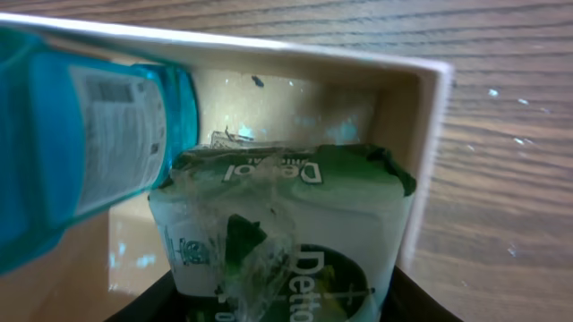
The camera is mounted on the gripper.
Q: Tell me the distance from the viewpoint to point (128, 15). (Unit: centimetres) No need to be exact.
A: Roughly 20 centimetres.
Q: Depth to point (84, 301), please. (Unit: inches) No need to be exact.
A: Maybe 8 inches.
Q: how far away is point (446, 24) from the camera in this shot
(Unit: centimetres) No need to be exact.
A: I'd say 17 centimetres.
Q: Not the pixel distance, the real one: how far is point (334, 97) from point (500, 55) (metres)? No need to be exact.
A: 0.10 metres or so.
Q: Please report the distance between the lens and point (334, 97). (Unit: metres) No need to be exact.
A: The camera is 0.19 metres from point (334, 97).
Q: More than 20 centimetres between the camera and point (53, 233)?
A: No
